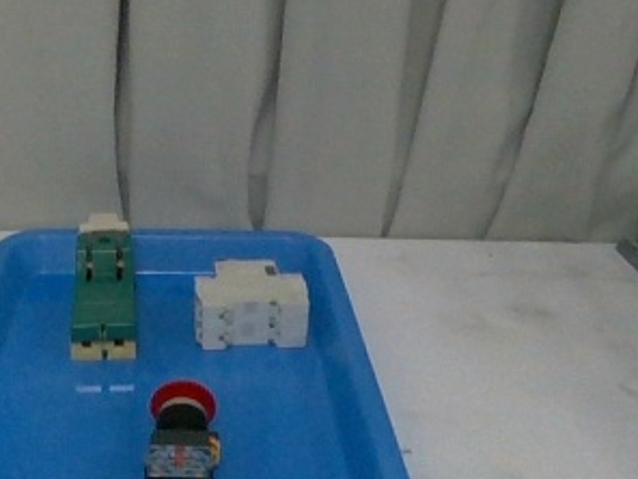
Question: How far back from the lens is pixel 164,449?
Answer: The depth is 431 mm.

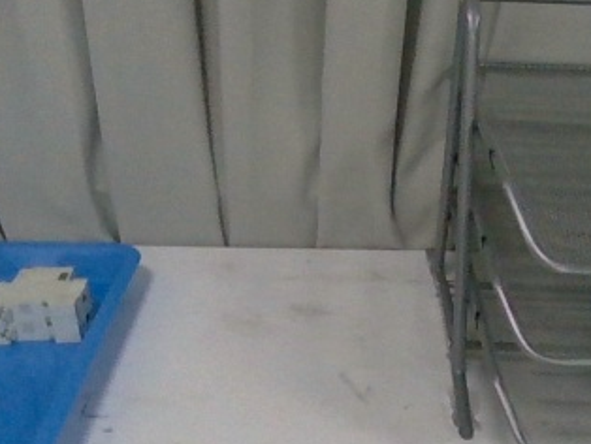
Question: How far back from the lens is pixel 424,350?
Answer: The depth is 585 mm.

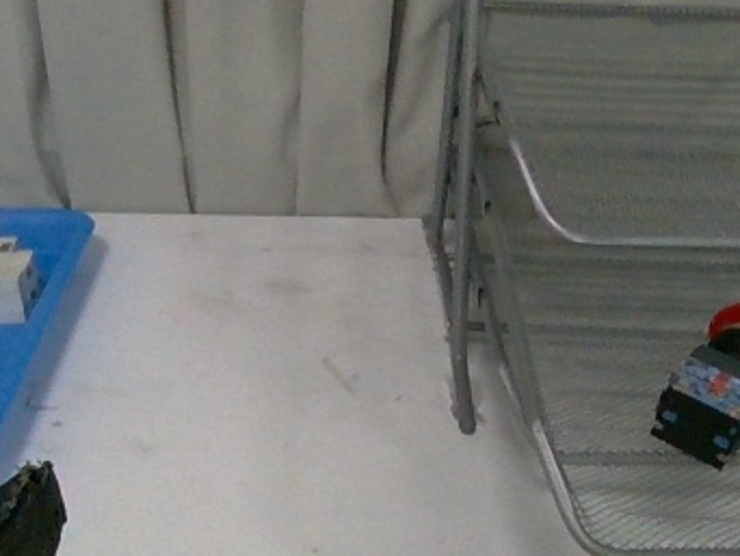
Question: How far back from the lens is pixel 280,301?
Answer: The depth is 629 mm.

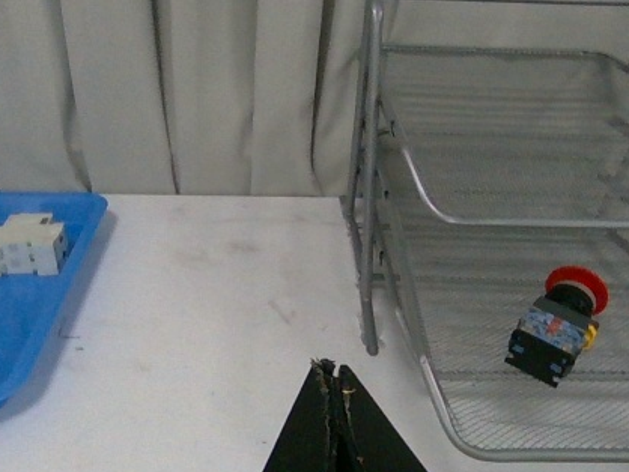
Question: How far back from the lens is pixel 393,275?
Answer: The depth is 492 mm.

